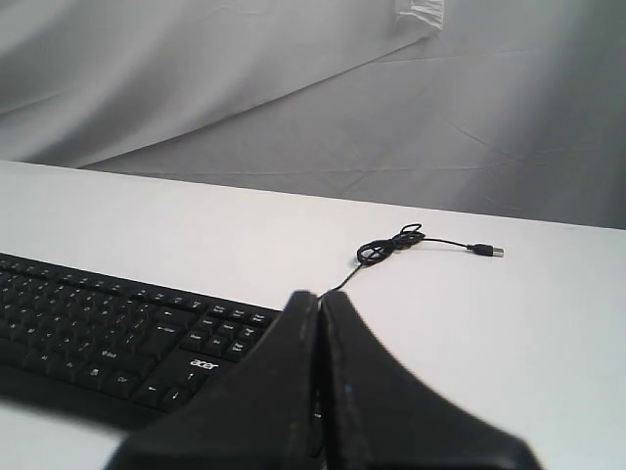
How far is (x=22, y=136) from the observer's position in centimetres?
134.4

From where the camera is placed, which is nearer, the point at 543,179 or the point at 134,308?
the point at 134,308

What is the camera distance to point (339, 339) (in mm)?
90

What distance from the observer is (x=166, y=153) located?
4.240 feet

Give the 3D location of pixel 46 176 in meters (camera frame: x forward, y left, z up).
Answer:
(0.792, 0.433, 0.064)

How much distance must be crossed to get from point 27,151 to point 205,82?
1.918 feet

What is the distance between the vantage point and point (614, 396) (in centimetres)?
37.2

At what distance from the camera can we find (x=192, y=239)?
595 mm

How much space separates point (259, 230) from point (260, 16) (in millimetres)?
639

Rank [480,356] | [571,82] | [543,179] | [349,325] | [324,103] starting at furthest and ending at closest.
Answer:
[324,103] > [543,179] > [571,82] > [480,356] > [349,325]

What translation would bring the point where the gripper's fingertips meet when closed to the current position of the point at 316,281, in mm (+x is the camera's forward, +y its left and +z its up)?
(391, -3, -36)

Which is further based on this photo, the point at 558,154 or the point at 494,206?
the point at 494,206

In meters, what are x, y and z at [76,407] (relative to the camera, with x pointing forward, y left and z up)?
(0.340, 0.164, -0.134)

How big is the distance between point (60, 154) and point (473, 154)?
1.08m

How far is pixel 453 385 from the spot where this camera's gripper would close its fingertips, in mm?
299

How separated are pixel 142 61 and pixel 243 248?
0.79 m

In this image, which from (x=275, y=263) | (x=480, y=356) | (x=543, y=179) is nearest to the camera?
(x=480, y=356)

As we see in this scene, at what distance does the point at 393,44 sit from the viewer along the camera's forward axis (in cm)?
103.3

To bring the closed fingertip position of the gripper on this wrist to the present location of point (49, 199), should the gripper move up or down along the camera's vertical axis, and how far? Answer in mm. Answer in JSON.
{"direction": "up", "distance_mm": 58}

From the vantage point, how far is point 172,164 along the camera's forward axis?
130.6cm

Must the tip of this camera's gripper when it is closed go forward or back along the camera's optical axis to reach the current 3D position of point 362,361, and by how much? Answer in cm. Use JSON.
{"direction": "back", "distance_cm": 3.9}

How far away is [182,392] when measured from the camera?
0.34m

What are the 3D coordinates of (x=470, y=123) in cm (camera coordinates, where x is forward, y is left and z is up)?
(104.8, -34.3, 19.9)

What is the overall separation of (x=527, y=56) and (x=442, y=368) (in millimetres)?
782

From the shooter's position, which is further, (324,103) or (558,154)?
(324,103)

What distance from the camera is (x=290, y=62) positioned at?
109.7cm

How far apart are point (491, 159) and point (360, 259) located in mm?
641
